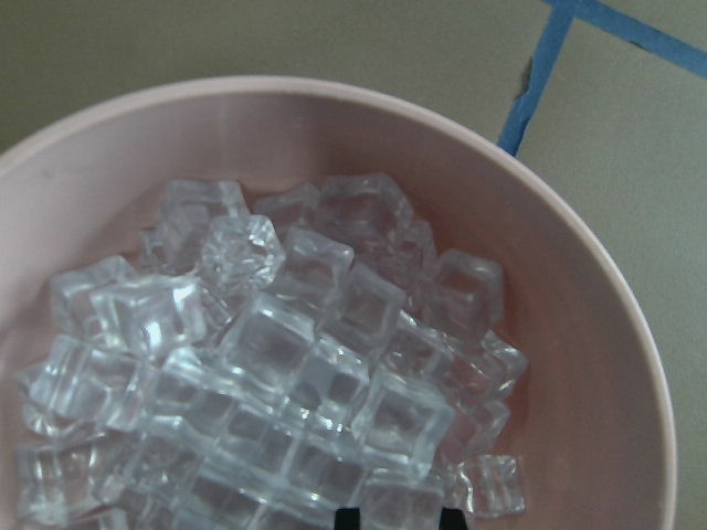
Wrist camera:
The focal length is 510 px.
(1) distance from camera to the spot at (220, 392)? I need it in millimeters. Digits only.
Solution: 153
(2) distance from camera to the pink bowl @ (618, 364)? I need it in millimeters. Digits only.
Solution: 138
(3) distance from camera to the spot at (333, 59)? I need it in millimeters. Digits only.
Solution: 208
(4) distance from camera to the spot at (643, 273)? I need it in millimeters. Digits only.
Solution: 225
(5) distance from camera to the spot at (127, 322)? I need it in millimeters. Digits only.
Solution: 153
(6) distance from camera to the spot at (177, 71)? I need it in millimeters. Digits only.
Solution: 203
